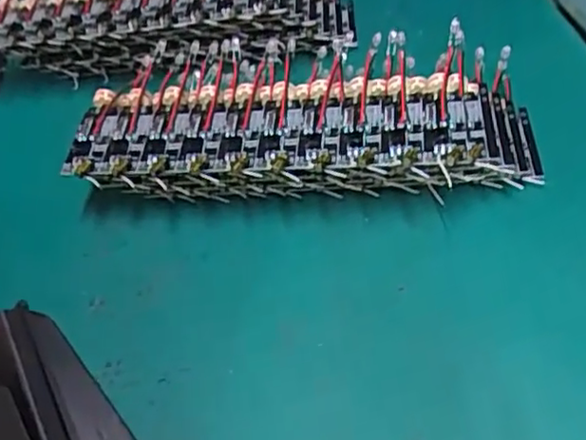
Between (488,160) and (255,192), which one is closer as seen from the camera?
(488,160)

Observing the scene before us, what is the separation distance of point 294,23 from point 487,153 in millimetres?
126

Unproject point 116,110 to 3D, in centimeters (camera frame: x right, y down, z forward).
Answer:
(-7.4, -4.6, 27.0)

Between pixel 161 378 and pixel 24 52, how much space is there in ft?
0.665

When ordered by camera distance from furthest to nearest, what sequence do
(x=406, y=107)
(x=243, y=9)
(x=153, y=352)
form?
(x=243, y=9) → (x=406, y=107) → (x=153, y=352)

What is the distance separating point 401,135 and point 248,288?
3.18 inches

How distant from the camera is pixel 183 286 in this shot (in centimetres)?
24.3

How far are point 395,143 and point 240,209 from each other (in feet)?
0.231

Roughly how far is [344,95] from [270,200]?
52mm

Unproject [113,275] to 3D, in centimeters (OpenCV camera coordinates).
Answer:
(-6.9, 2.1, 24.9)

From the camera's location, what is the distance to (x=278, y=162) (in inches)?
9.52

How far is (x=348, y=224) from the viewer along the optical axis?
25.6 cm

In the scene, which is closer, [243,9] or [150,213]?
[150,213]

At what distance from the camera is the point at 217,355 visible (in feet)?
0.726

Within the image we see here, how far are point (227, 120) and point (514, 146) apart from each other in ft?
0.377

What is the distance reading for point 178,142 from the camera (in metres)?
0.257

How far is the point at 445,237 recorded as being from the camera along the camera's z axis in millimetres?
244

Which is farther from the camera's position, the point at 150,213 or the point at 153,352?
the point at 150,213

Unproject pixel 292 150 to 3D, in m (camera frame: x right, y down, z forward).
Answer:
(0.000, -0.026, 0.243)

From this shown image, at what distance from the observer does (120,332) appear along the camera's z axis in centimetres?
23.1

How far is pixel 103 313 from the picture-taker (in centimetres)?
23.8

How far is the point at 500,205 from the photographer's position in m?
0.251

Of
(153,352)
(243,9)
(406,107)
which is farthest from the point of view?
(243,9)
